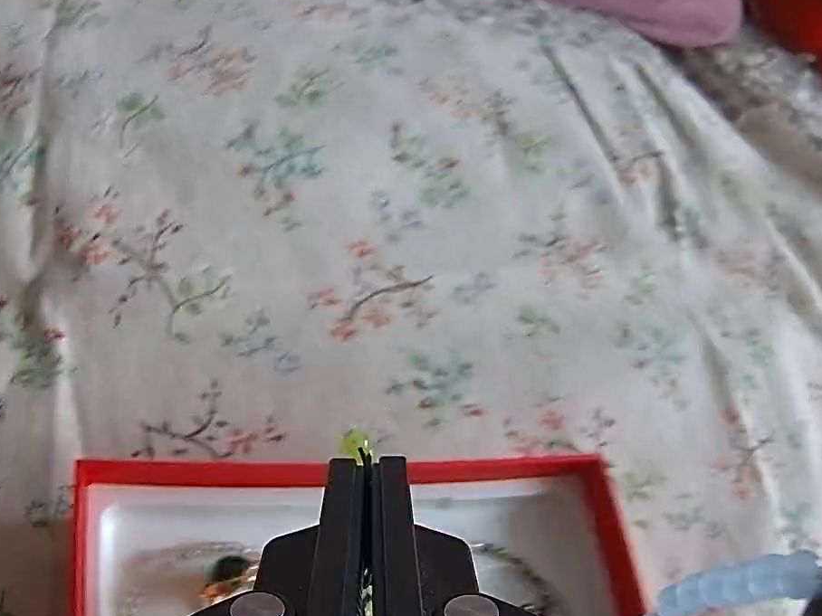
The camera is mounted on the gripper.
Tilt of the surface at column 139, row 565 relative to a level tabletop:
8°
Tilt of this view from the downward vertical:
40°
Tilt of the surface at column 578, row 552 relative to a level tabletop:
17°
